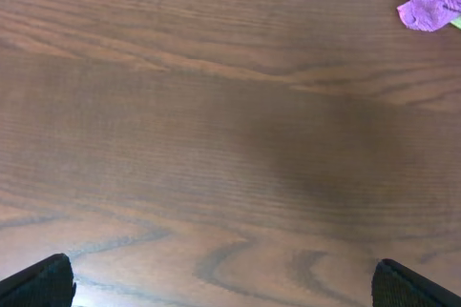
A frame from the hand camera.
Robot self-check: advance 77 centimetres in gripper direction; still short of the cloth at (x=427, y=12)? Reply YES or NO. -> NO
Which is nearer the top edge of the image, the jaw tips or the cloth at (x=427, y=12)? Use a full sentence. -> The cloth at (x=427, y=12) is closer to the top edge than the jaw tips.
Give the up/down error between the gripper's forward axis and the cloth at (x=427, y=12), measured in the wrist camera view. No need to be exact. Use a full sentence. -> On the wrist cam picture, the cloth at (x=427, y=12) is away from where the fingers aim, vertically, by 9 centimetres up.
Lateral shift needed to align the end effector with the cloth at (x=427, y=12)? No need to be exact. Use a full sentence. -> Measured left/right from the fingertips, the cloth at (x=427, y=12) sits 25 centimetres to the right.
